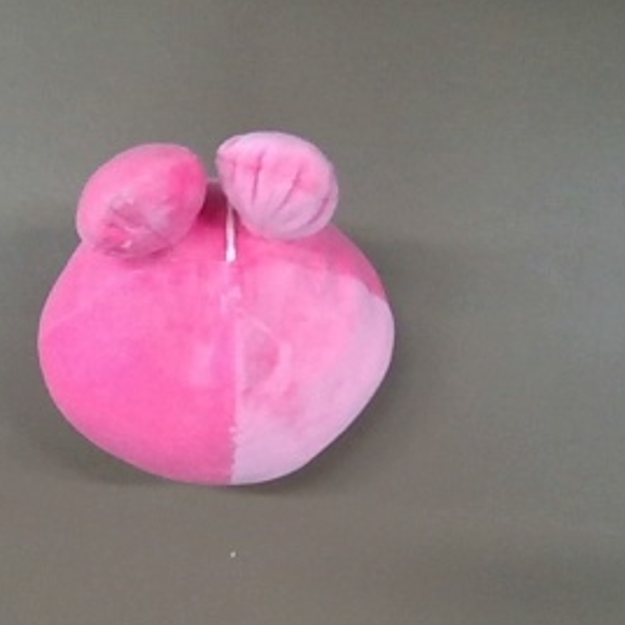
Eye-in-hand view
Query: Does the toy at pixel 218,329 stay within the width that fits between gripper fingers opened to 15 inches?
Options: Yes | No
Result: Yes
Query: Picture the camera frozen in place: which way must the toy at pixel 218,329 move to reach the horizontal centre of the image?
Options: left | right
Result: right
